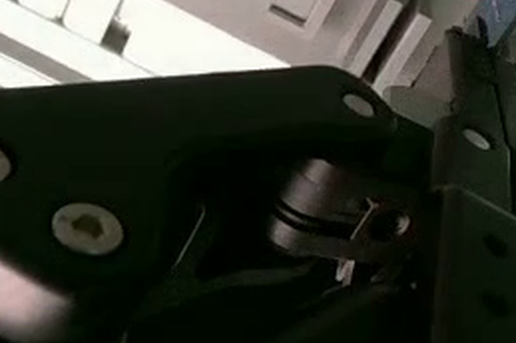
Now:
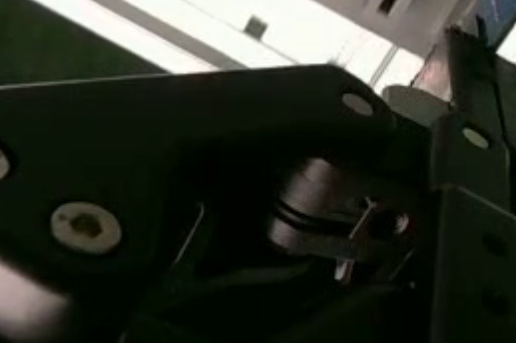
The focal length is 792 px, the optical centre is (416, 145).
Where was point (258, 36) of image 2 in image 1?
hidden
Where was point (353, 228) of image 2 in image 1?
moved
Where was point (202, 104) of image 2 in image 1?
on the gripper
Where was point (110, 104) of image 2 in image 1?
on the gripper
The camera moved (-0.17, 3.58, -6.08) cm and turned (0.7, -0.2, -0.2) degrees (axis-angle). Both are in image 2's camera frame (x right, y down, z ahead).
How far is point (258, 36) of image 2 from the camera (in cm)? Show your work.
In image 1: hidden, so can't triangulate
Depth ≈ 35.7 cm
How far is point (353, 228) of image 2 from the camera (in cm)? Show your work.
In image 1: it moved, so can't triangulate
Depth ≈ 11.1 cm
